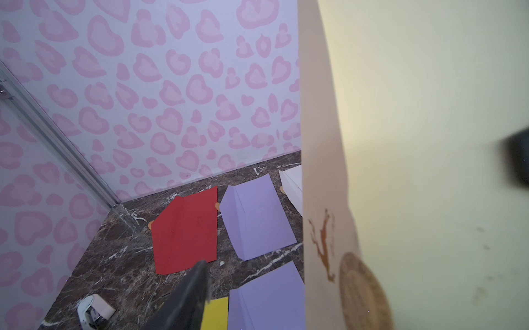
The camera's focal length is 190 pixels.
The red envelope located at [184, 227]: left or right of the hand? Format: JSON
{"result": "left"}
What's the forward offset of the red envelope located at [184, 227] from the fingertips along the tool axis, in centimetres? Format: JSON
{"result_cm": 28.5}
Left of the end effector or right of it, where's the round gold seal located at [366, 310]? Format: JSON
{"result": "right"}
